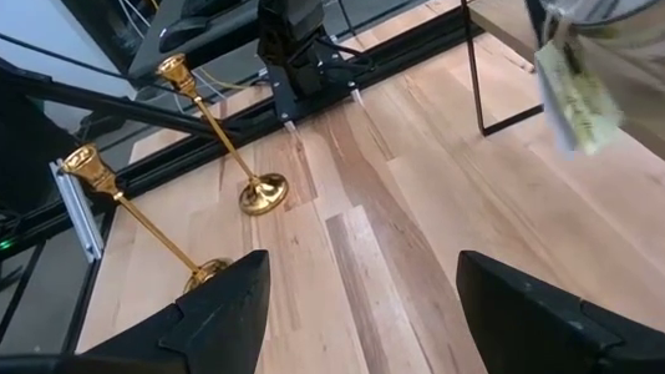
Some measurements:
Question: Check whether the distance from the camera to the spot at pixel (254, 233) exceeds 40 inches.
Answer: no

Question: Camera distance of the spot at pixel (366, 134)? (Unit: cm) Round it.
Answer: 52 centimetres

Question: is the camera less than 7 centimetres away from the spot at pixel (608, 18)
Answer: no

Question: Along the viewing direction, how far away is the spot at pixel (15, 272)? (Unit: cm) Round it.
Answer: 229 centimetres

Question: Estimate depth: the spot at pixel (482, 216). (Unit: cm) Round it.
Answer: 37 centimetres

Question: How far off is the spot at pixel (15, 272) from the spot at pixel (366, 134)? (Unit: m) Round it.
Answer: 2.64 metres

